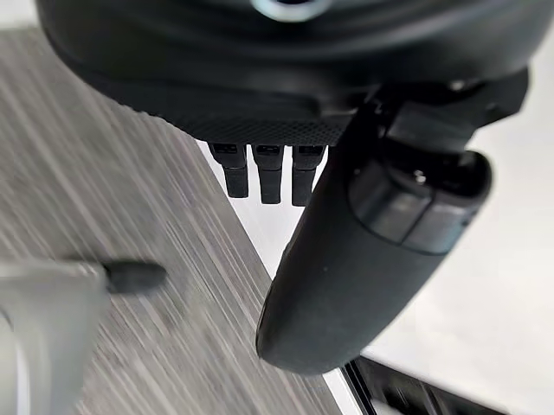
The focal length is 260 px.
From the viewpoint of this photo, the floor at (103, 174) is 52.3 cm away.
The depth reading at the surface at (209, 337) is 59.7 cm.
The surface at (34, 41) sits 48.2 cm from the camera.
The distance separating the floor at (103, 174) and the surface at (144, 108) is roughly 58.2 cm.
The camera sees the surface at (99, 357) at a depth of 49.2 cm.
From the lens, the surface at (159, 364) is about 54.1 cm away.
